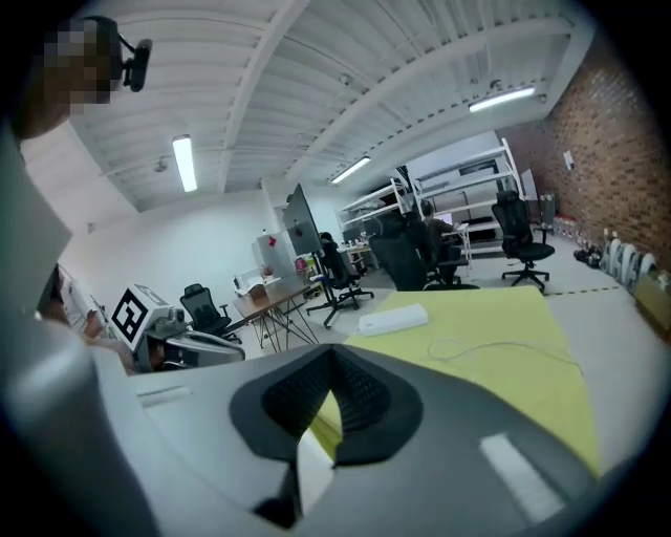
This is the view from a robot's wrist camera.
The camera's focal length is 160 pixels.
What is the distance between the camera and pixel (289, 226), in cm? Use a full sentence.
The depth of pixel (289, 226) is 228.0 cm.
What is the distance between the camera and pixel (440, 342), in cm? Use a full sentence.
The depth of pixel (440, 342) is 34.1 cm.
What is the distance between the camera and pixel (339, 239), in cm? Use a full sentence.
The depth of pixel (339, 239) is 436.8 cm.
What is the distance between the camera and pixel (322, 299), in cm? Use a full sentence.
The depth of pixel (322, 299) is 308.2 cm.
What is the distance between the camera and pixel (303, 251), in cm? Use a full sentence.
The depth of pixel (303, 251) is 217.3 cm.
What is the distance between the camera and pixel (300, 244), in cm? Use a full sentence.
The depth of pixel (300, 244) is 219.6 cm.
